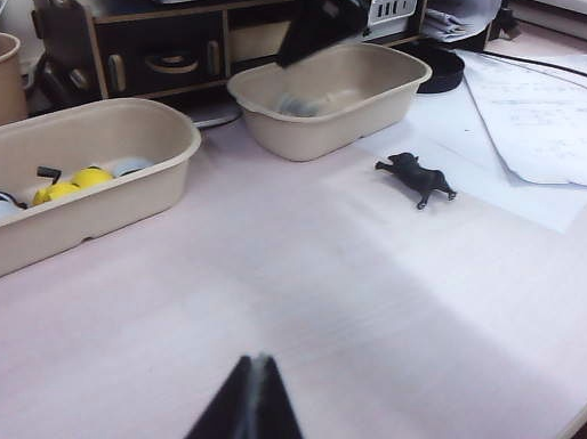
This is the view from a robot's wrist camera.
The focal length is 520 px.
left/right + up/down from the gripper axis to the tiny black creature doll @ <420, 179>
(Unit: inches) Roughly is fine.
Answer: right: 4; down: 5
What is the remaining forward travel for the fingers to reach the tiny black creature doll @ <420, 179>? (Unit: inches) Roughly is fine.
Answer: 11
